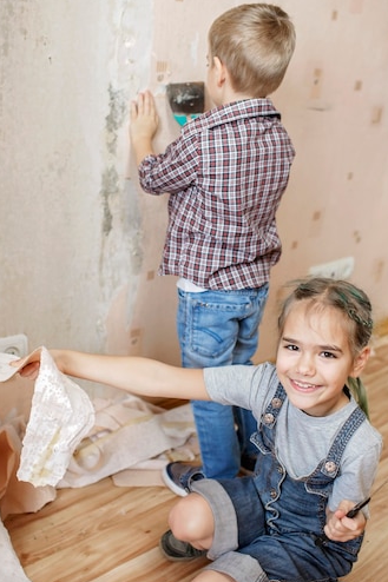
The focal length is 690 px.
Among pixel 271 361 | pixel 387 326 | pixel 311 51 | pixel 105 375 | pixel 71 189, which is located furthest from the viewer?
pixel 387 326

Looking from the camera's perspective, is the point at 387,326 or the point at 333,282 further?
the point at 387,326

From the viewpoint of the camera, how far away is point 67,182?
1.49 meters

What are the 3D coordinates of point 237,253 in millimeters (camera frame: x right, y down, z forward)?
(92, -78, 1458)

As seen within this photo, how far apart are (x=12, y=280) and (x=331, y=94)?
3.38 ft

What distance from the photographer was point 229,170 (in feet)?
4.46

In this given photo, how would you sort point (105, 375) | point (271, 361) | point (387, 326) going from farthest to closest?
point (387, 326)
point (271, 361)
point (105, 375)

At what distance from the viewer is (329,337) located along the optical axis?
3.80ft

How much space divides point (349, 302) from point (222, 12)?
2.58ft

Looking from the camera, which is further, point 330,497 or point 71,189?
point 71,189

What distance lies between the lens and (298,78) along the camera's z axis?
180cm

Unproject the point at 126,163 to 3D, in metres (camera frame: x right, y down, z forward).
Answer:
(-0.15, -0.29, 1.56)

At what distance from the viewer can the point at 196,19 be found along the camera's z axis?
5.02 ft

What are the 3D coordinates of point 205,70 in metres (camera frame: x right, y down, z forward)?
(0.03, -0.51, 1.59)

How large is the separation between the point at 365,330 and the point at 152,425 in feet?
2.40

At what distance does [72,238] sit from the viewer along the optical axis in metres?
1.55

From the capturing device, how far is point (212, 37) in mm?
1398

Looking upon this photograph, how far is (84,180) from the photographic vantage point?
151 cm

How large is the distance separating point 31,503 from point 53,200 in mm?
650

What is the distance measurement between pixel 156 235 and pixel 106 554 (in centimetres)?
74

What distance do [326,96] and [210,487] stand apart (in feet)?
3.71

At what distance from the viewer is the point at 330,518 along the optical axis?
1.16m

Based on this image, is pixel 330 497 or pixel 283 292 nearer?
pixel 330 497
